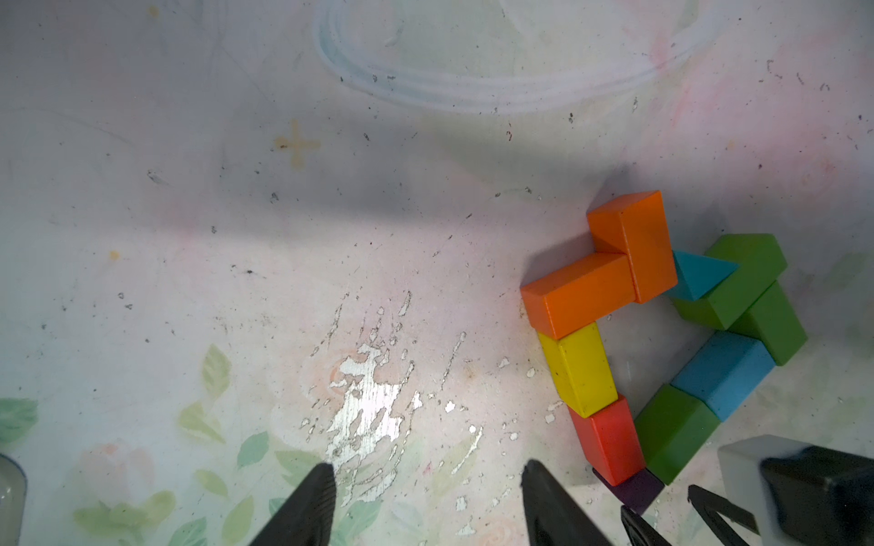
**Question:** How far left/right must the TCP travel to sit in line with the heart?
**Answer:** right by 18.8 cm

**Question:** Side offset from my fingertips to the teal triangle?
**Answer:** right by 17.7 cm

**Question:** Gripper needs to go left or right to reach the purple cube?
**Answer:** right

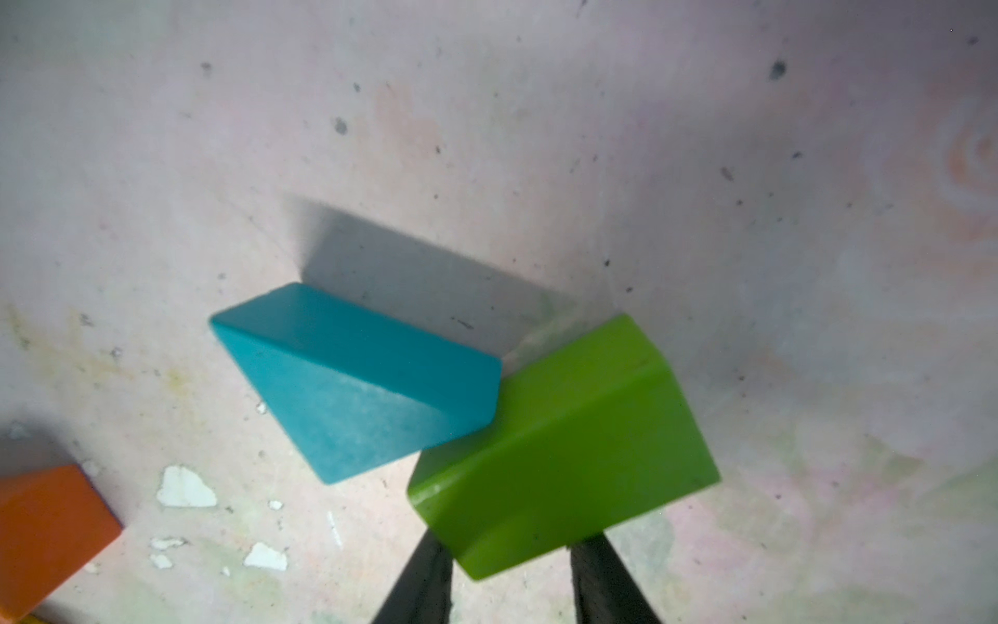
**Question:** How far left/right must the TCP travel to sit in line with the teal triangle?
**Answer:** left by 2.9 cm

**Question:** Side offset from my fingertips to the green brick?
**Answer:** right by 1.2 cm

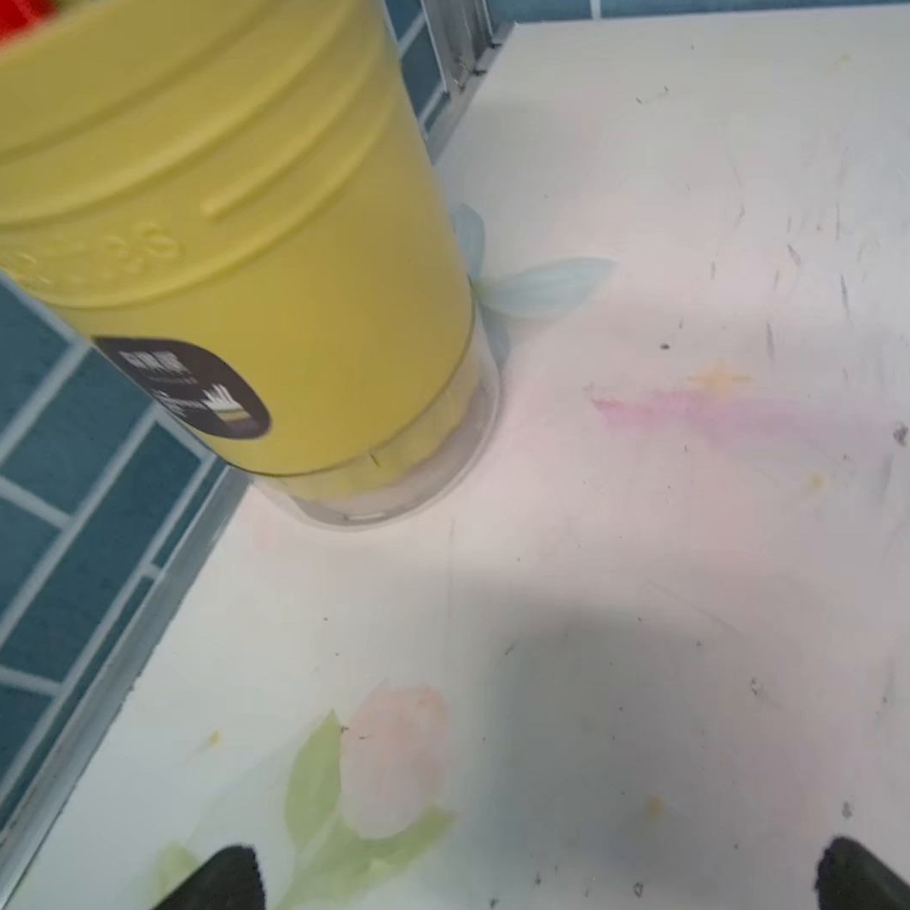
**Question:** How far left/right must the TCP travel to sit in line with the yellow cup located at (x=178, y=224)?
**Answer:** left by 7.6 cm

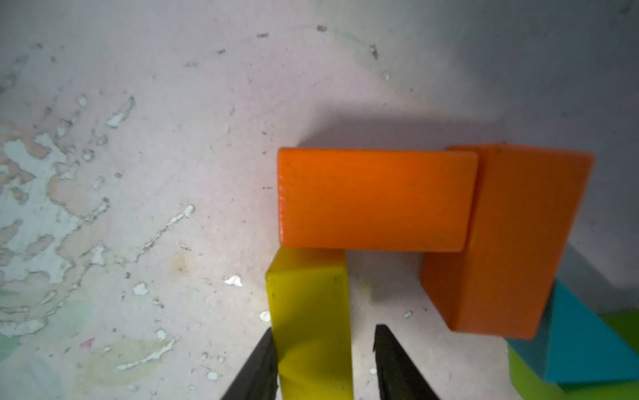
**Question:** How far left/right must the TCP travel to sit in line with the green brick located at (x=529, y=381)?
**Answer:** right by 9.4 cm

